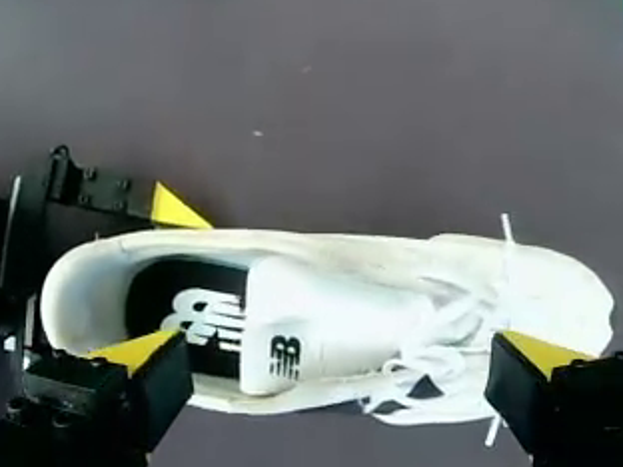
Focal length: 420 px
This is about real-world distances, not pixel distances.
Input: Calculate the distance from pixel <104, 328> to pixel <208, 328>.
Output: 0.055 m
Input: distance camera pixel <110, 56>
Output: 0.270 m
Input: As seen in the photo, which lies farther from the camera: pixel <208, 328> or pixel <256, 372>?
Output: pixel <208, 328>
Input: Camera distance of pixel <104, 328>?
Output: 0.173 m
